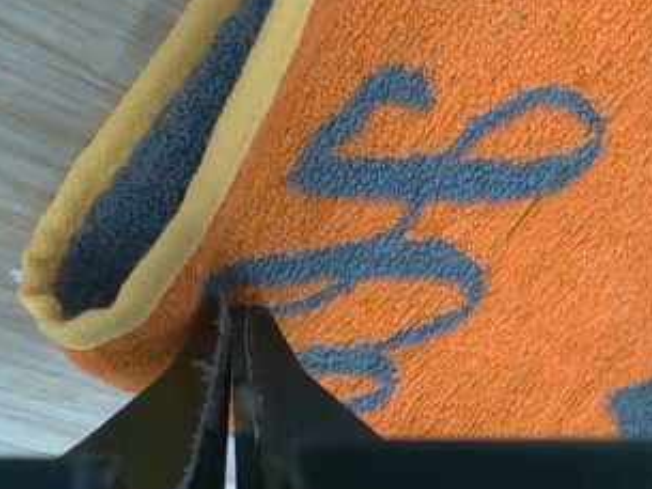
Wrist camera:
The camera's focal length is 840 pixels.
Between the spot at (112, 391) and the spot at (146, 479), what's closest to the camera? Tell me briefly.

That's the spot at (146, 479).

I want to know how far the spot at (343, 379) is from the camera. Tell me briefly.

16.1 cm, roughly.

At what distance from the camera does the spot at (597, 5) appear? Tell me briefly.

I'd estimate 14.3 cm.

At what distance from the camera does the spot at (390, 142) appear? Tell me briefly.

About 14.2 cm.

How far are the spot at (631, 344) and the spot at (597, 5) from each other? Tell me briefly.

About 7.5 cm, straight-line.

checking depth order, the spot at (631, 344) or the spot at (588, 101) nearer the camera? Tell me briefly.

It looks like the spot at (588, 101) is nearer.

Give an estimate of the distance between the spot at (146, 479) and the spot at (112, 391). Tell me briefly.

Around 8.0 cm, point to point.

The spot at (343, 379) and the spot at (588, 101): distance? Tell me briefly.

Looks like 6.7 cm.

